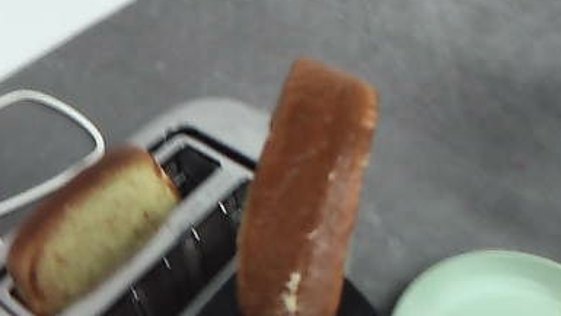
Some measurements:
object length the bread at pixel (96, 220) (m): 0.100
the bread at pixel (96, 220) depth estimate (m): 0.372
